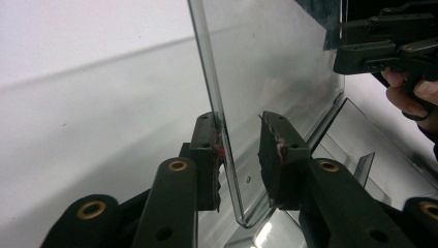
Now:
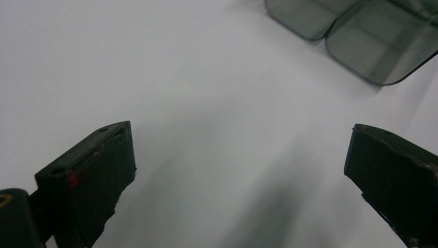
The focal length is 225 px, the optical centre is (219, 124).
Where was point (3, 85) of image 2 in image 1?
out of view
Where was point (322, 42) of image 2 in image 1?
out of view
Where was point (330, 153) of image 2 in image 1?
out of view
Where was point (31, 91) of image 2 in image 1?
out of view
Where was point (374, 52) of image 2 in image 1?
out of view
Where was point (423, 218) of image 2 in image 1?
on the gripper
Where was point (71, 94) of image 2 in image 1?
out of view
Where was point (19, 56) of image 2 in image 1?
out of view
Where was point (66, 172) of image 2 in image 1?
on the gripper
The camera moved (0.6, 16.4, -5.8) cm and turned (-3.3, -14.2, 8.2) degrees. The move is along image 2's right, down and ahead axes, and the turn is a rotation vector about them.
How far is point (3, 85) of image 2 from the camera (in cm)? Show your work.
Match in image 1: out of view, so can't triangulate
Depth ≈ 12.5 cm
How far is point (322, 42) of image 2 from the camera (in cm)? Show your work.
Match in image 1: out of view, so can't triangulate
Depth ≈ 18.4 cm
